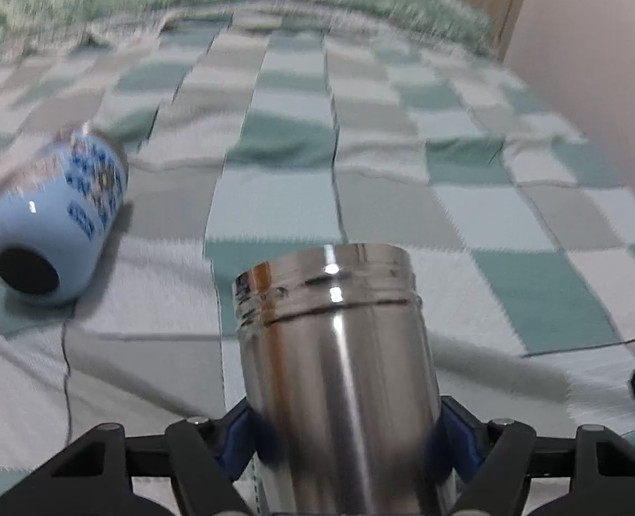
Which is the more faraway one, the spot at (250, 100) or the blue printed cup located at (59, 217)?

The spot at (250, 100)

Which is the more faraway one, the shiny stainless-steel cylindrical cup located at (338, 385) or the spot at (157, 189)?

The spot at (157, 189)

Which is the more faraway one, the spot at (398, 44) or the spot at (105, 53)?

The spot at (398, 44)

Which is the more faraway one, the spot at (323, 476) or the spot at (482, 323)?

The spot at (482, 323)

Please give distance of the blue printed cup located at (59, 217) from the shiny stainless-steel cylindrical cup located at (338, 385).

Roughly 18.8 centimetres

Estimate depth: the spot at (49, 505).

Roughly 5.3 centimetres

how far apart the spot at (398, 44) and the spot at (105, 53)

Roughly 56.8 centimetres

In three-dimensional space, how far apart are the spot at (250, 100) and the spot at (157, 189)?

Roughly 20.0 centimetres

